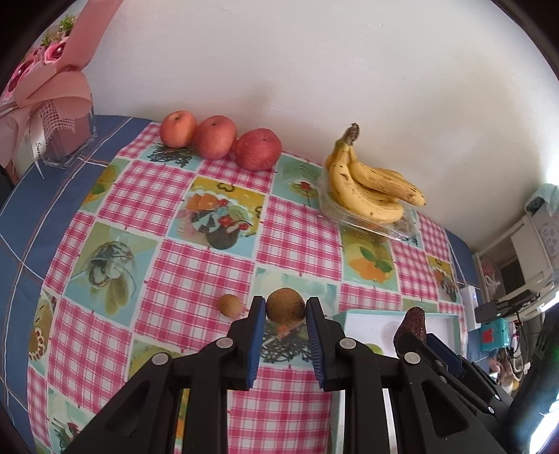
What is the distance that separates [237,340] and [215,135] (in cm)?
31.3

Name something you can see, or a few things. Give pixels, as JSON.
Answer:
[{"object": "white wall", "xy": [314, 52]}, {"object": "blue cloth", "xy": [35, 195]}, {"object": "clear plastic clamshell box", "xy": [380, 227]}]

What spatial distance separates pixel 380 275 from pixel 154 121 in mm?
536

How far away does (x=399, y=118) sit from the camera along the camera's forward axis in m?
0.304

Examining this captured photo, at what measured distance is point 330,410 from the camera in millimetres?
201

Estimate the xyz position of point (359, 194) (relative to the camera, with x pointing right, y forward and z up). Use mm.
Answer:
(110, 291, 74)

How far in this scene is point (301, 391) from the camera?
0.209 m

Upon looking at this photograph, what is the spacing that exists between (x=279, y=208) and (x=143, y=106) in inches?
15.01

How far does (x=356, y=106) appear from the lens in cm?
30.7

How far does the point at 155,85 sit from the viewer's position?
28.1 cm

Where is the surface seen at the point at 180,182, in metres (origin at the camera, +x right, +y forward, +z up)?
(-0.154, 0.285, 0.094)

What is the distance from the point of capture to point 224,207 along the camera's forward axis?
0.290m

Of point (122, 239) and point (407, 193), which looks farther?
point (407, 193)

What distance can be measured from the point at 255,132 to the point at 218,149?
0.066 metres

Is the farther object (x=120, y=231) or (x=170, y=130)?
(x=170, y=130)

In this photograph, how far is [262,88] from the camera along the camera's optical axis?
30.1 cm

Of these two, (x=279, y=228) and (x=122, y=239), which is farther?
(x=279, y=228)

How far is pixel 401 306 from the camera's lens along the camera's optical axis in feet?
0.998
